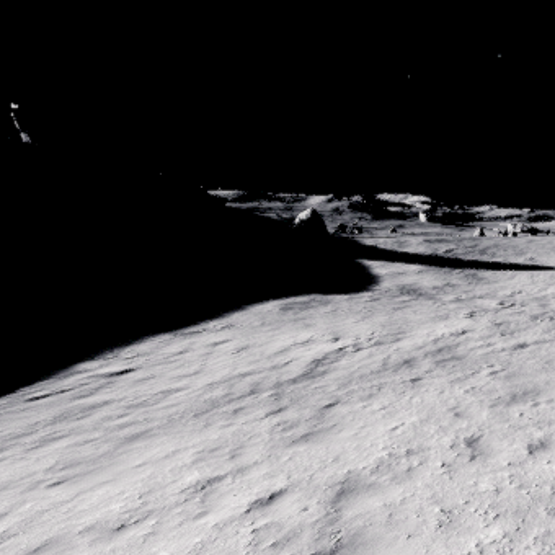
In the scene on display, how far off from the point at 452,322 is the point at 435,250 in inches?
1311

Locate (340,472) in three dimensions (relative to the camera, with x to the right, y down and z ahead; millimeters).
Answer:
(981, 3035, 7792)

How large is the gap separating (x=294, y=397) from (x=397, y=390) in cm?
249

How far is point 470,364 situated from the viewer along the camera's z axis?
12552mm

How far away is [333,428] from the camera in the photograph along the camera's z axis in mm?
9814

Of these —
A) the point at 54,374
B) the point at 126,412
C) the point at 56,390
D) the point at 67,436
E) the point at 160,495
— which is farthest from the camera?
the point at 54,374

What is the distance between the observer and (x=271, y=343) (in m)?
18.9

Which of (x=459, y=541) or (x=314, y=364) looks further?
(x=314, y=364)

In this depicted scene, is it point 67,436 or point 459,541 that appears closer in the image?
point 459,541

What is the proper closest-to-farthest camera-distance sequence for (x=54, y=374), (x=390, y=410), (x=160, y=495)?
(x=160, y=495) < (x=390, y=410) < (x=54, y=374)

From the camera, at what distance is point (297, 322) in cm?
2229

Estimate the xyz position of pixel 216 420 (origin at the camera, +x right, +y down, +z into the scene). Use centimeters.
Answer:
(-127, 320, 1172)

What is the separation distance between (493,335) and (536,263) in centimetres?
2767

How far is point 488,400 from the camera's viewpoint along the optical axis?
960 centimetres

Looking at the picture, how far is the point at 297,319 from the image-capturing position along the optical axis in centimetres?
2318

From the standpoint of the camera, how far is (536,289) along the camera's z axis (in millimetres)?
28616

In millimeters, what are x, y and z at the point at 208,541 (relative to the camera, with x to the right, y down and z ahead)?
(-853, 3387, 6665)

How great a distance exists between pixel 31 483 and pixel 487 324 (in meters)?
14.4

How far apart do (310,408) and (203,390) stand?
4017 millimetres

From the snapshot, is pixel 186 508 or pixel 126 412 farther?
pixel 126 412

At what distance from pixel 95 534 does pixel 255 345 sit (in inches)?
457

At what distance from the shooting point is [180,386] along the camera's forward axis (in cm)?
1519

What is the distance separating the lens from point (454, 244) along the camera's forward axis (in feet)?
178
